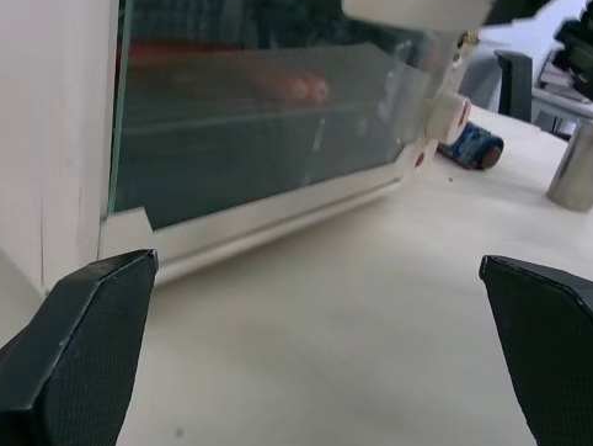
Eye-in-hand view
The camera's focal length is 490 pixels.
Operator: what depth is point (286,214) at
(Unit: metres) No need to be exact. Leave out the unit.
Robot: 0.27
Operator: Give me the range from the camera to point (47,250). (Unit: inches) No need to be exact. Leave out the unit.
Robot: 7
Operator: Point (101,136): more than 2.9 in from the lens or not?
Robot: yes
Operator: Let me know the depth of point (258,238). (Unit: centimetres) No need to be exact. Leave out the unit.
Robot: 25
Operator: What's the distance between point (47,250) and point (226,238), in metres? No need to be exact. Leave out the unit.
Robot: 0.08
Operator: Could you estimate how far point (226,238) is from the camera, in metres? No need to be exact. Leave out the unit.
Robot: 0.24
